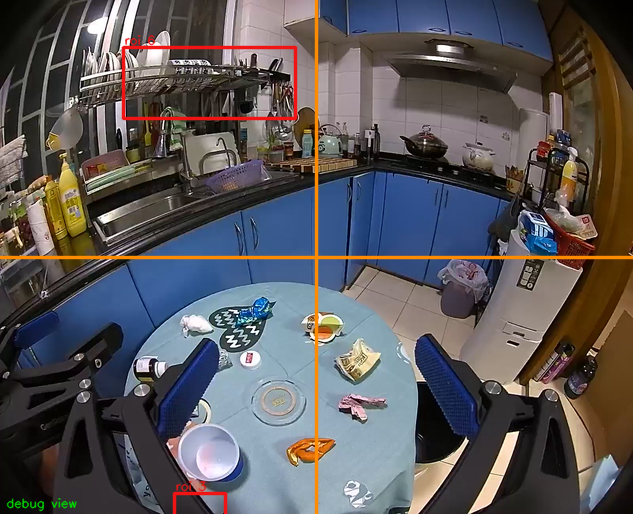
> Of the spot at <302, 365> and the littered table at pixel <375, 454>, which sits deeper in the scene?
The spot at <302, 365>
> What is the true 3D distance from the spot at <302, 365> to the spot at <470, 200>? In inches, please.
52 inches
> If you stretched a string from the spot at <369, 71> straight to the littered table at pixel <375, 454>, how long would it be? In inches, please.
88 inches
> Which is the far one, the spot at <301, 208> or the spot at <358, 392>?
The spot at <301, 208>
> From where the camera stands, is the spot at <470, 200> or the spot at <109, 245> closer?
The spot at <109, 245>
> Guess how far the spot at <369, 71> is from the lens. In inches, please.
57 inches
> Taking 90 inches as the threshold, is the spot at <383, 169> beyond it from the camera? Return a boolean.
False
